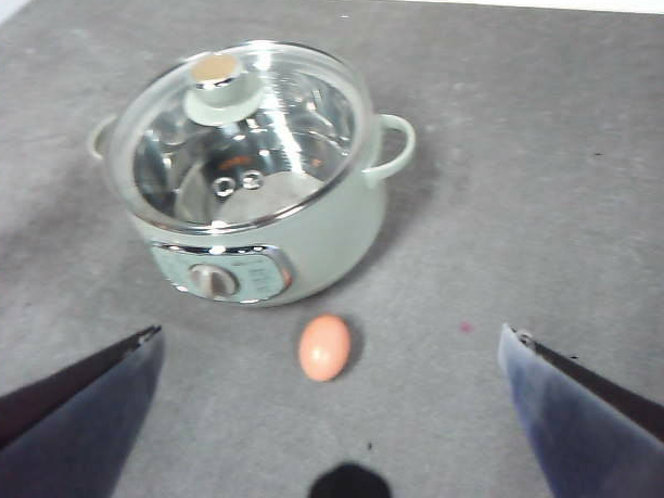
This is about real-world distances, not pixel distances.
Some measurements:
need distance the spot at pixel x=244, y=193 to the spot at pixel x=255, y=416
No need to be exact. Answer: 235 millimeters
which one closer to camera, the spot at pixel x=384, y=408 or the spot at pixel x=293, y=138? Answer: the spot at pixel x=384, y=408
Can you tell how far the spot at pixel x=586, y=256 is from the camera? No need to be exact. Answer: 455 millimeters
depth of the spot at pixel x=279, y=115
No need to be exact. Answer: 492 millimeters
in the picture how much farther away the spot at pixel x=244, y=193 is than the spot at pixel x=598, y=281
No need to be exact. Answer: 95 millimeters
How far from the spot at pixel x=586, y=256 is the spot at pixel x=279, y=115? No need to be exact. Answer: 326 millimeters
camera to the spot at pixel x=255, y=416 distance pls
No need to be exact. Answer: 421 millimeters
